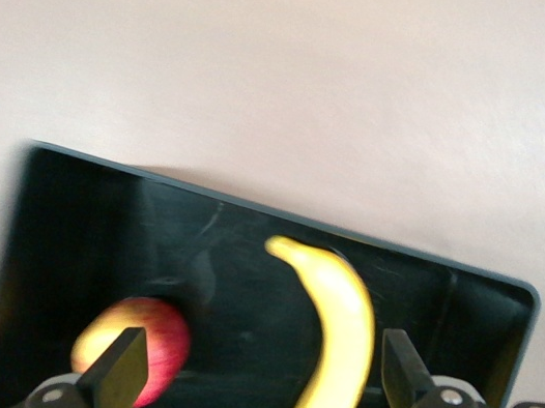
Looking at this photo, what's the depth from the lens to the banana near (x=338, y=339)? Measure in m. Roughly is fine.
Depth: 0.30 m.
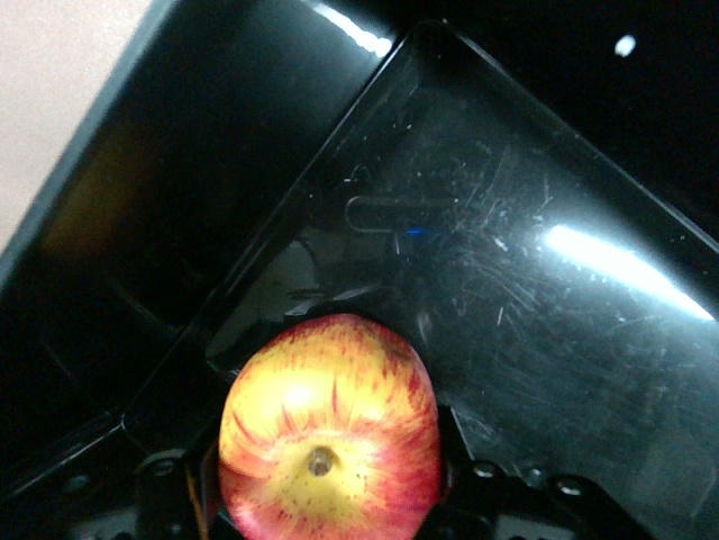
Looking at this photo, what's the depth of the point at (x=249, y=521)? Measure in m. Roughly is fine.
Depth: 0.12 m.
